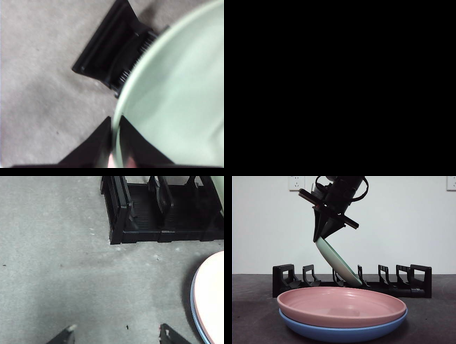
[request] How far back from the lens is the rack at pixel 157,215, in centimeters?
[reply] 40.8 centimetres
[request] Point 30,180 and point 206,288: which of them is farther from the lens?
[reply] point 30,180
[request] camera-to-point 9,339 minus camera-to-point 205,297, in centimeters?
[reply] -6.3 centimetres
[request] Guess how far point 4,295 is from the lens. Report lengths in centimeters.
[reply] 30.4 centimetres
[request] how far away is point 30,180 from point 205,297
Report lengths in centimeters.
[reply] 33.2 centimetres
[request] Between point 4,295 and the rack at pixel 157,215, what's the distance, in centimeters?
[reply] 26.1 centimetres
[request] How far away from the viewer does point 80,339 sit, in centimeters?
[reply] 29.0 centimetres
